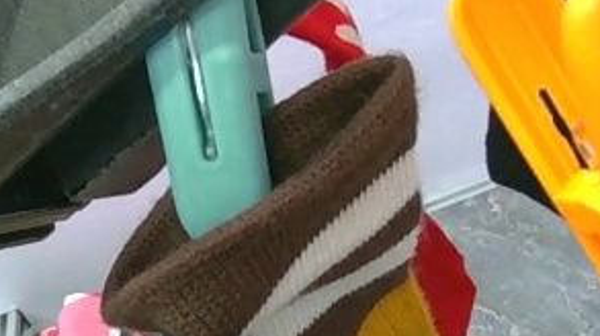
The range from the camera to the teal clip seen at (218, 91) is 11.8 centimetres.
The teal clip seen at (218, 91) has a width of 1.6 centimetres.
